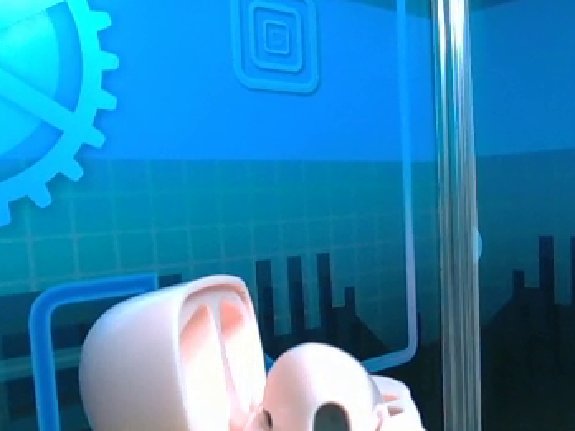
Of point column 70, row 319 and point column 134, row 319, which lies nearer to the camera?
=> Point column 134, row 319
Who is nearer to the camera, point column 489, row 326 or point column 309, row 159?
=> Point column 309, row 159
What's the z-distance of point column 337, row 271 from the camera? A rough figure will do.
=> 30 in
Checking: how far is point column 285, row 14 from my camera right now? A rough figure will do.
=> 28 in
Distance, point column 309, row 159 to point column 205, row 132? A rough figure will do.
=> 5 in
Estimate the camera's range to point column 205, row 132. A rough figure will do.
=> 26 in
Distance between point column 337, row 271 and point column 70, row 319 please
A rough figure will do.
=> 12 in
